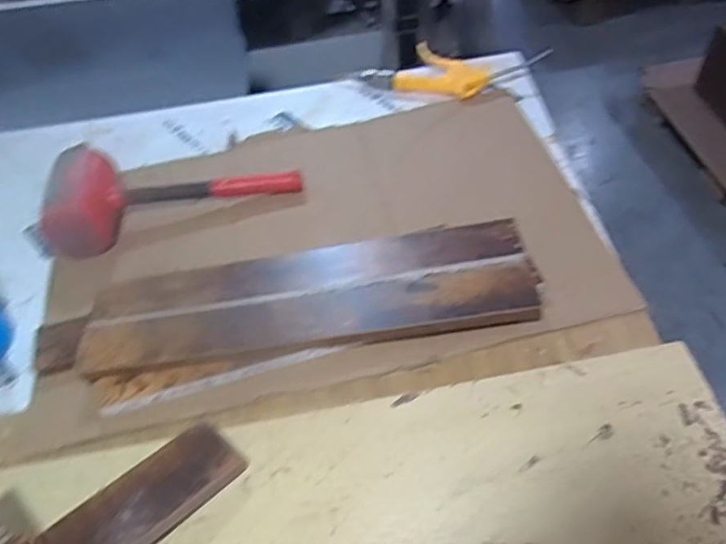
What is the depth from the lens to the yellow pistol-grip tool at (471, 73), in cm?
90.2
